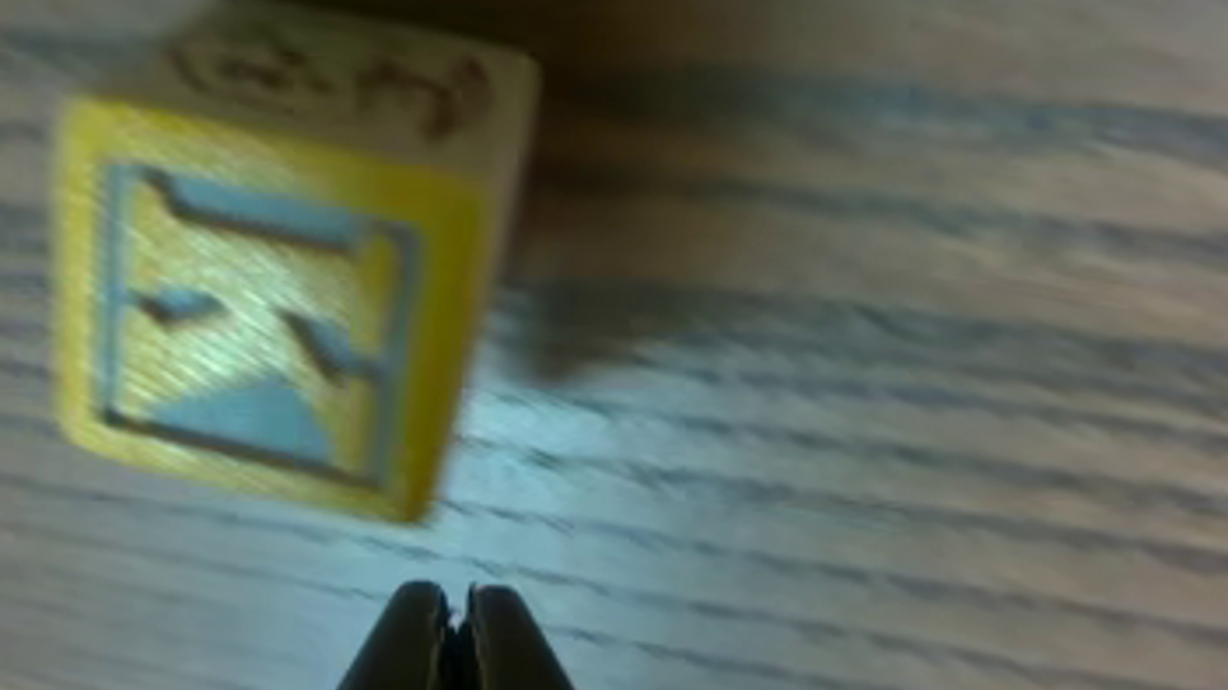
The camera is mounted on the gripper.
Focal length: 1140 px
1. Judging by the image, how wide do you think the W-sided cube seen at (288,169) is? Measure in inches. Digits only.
1.2
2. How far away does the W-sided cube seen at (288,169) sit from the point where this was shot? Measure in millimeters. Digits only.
77
